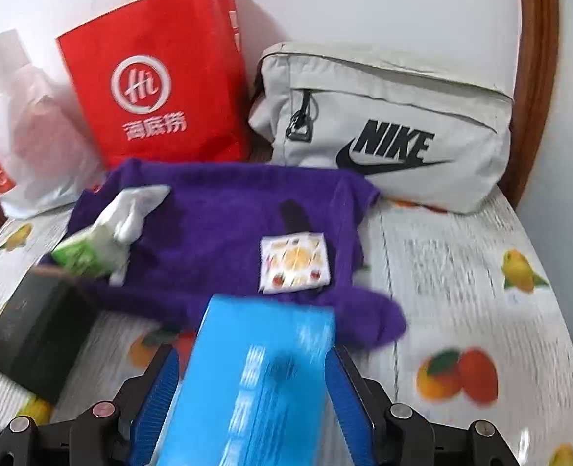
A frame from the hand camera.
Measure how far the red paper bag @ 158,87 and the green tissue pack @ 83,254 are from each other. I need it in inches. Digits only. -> 9.1
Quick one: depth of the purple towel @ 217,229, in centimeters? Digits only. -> 33.3
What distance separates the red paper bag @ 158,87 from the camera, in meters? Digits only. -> 0.334
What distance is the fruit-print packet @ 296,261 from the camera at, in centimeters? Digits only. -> 27.6
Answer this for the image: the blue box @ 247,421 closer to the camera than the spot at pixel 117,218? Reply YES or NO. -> YES
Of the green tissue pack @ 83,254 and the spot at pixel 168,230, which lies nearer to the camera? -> green tissue pack @ 83,254
